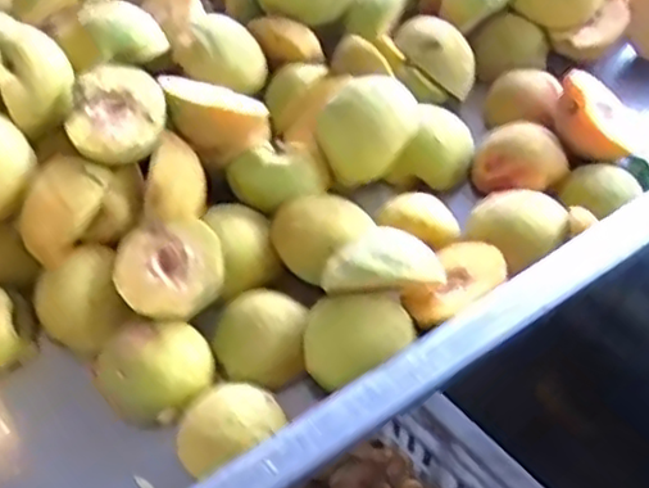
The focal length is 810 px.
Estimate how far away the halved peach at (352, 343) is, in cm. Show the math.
Endpoints: (306, 371), (407, 312)
True size ≈ 6.3 cm
Apparent size = √((407 - 306)² + (371 - 312)²) = 117 px
Depth = focal length × true size / apparent size = 810 × 6.3 / 117 = 43.6 cm
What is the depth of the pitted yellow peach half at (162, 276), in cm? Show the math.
Endpoints: (112, 272), (224, 271)
True size ≈ 6.0 cm
Apparent size = √((224 - 112)² + (272 - 271)²) = 112 px
Depth = focal length × true size / apparent size = 810 × 6.0 / 112 = 43.4 cm
